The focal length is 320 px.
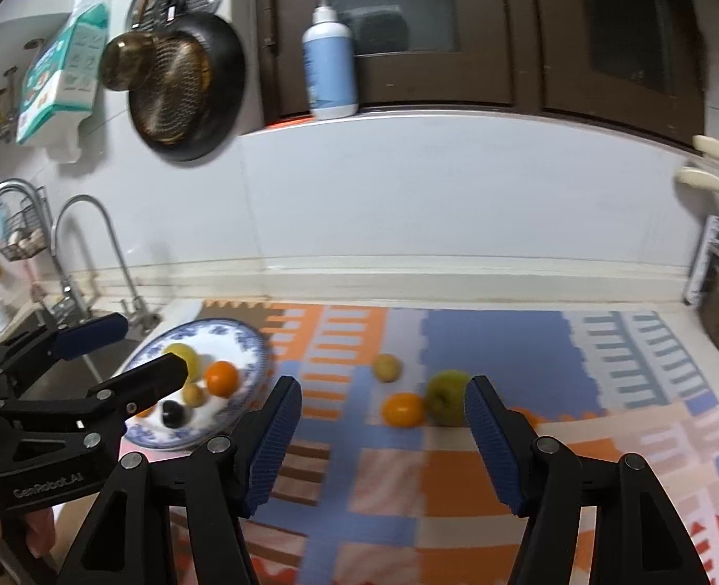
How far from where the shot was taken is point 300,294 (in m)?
0.469

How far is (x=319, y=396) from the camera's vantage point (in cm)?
30.6

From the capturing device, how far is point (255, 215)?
1.422ft

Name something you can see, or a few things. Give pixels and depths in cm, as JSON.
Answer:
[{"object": "green apple", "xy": [447, 395], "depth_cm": 24.4}, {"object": "plate", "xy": [253, 347], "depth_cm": 36.4}]

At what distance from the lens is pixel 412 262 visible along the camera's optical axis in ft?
1.397

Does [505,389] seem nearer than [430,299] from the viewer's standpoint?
Yes

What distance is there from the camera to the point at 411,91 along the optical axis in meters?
0.368

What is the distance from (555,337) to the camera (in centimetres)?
33.4

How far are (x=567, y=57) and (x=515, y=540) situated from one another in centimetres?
54.8

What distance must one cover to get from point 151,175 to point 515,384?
0.592m

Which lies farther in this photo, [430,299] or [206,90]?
[430,299]

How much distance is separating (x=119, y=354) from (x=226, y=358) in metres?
0.248

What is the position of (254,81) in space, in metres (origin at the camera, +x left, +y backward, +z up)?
(0.156, -0.369, 0.299)

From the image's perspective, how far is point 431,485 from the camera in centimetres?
21.1

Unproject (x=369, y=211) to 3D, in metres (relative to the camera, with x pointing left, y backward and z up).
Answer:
(-0.013, -0.403, 0.103)

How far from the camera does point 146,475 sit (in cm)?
5.9

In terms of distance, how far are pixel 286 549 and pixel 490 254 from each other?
15.72 inches

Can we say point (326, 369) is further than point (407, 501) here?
Yes
